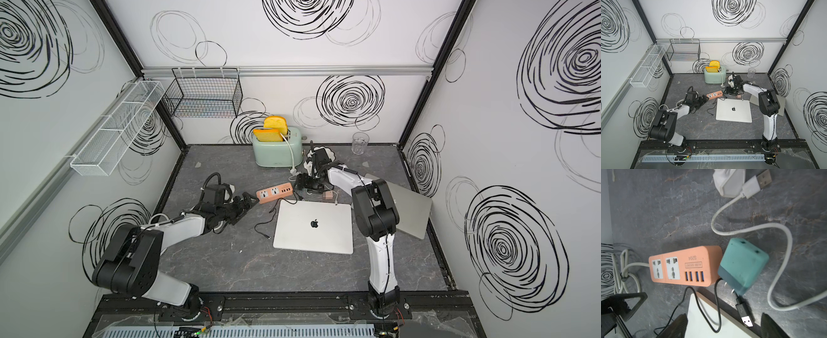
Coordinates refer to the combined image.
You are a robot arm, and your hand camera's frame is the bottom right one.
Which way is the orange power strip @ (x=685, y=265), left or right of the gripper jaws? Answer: Left.
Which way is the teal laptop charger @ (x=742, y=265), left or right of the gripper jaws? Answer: Right.
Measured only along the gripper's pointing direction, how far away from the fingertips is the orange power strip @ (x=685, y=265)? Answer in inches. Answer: 2.6 inches.
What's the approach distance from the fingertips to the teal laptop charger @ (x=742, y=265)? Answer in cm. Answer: 2.5 centimetres.
